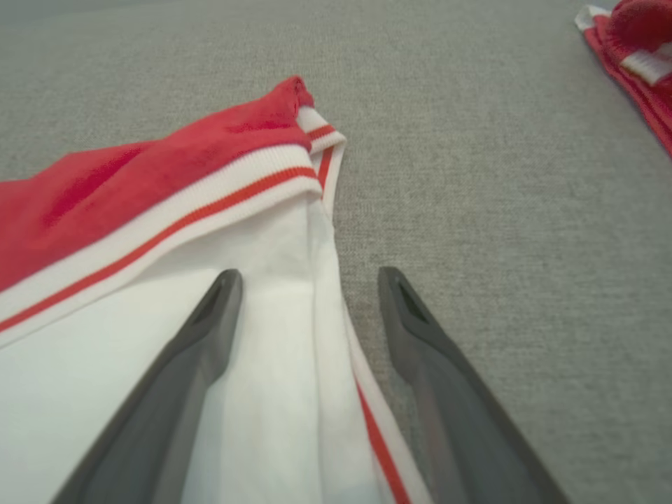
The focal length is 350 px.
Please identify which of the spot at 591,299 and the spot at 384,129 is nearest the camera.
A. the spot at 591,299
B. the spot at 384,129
A.
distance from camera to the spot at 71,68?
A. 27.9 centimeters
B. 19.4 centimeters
B.
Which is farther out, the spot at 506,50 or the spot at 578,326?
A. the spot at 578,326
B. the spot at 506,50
B.
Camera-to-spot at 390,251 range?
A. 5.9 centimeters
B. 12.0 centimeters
B.
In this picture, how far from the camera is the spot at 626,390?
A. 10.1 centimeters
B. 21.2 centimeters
A.
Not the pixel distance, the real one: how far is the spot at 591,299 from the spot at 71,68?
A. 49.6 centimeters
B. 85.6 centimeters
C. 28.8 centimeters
C.
